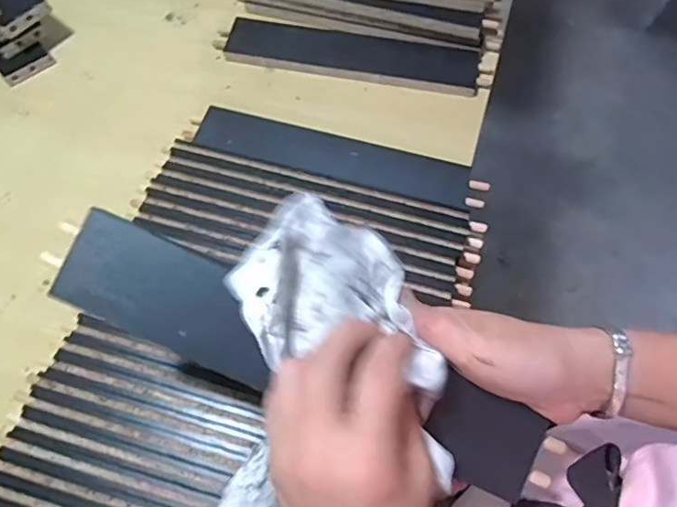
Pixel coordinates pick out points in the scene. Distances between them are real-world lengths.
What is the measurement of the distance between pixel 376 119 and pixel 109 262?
14.62 inches

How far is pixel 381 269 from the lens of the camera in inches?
11.77

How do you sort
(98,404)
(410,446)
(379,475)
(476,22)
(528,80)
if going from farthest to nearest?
(528,80)
(476,22)
(98,404)
(410,446)
(379,475)

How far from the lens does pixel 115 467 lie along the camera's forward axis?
1.380 feet

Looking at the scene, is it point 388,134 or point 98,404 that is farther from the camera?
point 388,134

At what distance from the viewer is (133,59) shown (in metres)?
0.64

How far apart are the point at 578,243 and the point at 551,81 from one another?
0.53m

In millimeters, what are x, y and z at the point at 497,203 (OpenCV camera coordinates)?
(448, -141, 1498)

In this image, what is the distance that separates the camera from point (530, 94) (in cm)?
161.0

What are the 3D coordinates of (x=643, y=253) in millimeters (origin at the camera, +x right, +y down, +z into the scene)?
(818, 1, 1414)

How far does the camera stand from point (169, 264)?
312 millimetres

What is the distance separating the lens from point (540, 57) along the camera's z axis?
1647 mm

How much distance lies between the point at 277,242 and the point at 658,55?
74.50 inches

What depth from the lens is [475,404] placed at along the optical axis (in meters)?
0.31

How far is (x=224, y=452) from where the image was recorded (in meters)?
0.42

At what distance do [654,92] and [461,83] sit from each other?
1.40 meters

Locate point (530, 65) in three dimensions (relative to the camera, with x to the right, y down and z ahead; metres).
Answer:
(0.595, -0.582, 1.626)

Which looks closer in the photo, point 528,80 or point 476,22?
point 476,22

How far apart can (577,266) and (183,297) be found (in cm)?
134.9

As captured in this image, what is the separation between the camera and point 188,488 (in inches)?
16.23

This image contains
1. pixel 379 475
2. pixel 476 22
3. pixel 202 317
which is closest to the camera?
pixel 379 475

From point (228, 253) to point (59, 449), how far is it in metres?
0.19

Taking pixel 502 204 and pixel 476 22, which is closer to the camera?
pixel 476 22
